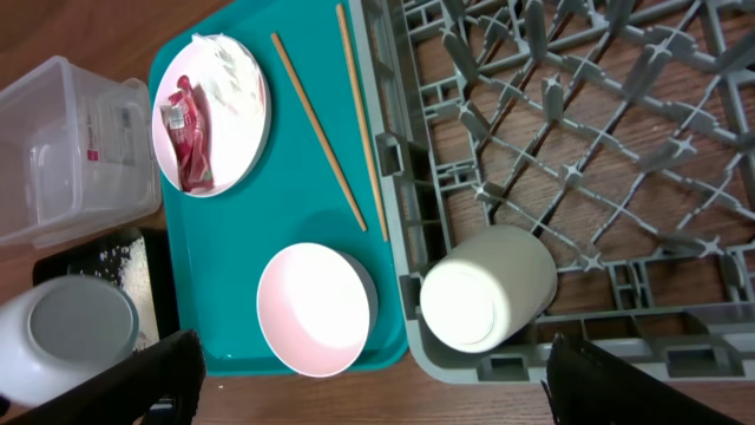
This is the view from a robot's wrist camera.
the chopstick at (274, 36) in-plane gripper correction:
113 mm to the left, 72 mm up
end effector to the chopstick at (274, 36) axial:
388 mm
measured fingertip distance to the white cup at (488, 287):
132 mm
